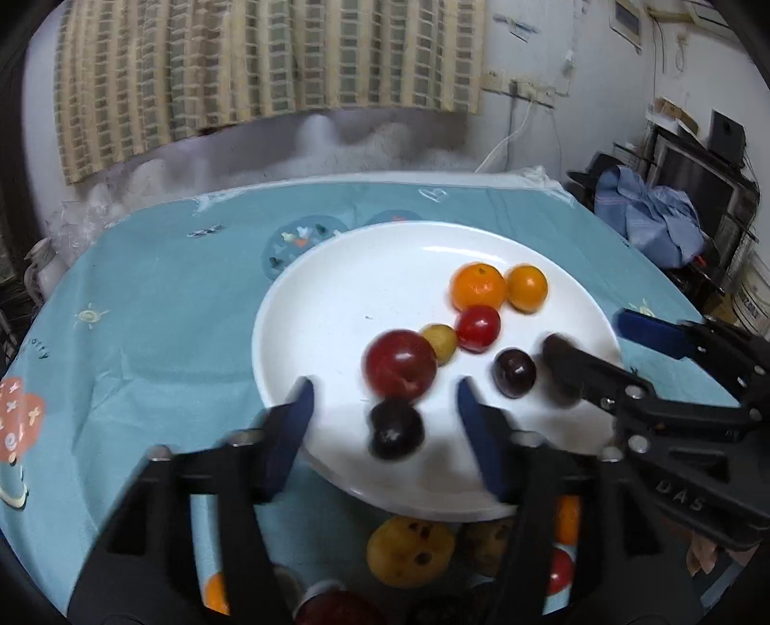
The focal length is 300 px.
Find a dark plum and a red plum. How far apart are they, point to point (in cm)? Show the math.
Dark plum: pixel (396, 429), depth ≈ 13.0 cm
Red plum: pixel (400, 366), depth ≈ 14.8 cm
Gap in the image plane ≈ 2.7 cm
Depth gap = 14.8 - 13.0 = 1.8 cm
Distance = √(gap in the image plane² + depth gap²) = √(2.7² + 1.8²) = 3.2 cm
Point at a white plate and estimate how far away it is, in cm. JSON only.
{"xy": [270, 308], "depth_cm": 18.7}
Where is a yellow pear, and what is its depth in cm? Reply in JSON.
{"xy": [409, 553], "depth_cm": 8.5}
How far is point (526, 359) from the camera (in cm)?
16.2
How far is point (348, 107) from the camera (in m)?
0.694
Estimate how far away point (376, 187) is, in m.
0.424
